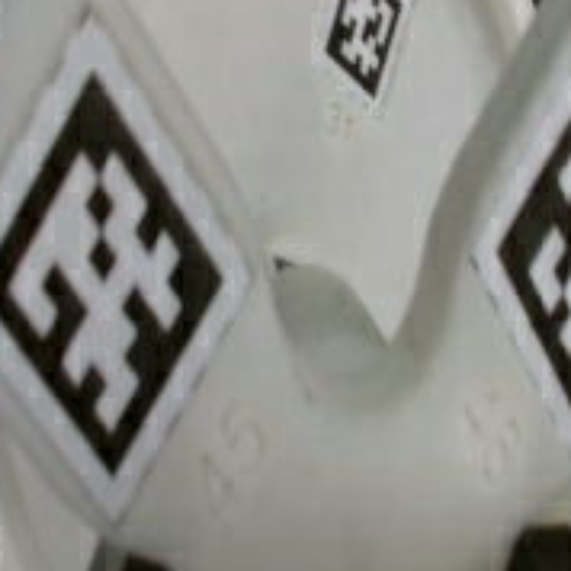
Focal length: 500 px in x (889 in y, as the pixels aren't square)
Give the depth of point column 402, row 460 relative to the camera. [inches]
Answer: about 2.5 in
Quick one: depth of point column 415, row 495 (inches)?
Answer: about 2.5 in
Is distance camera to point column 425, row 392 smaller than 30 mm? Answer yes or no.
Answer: no
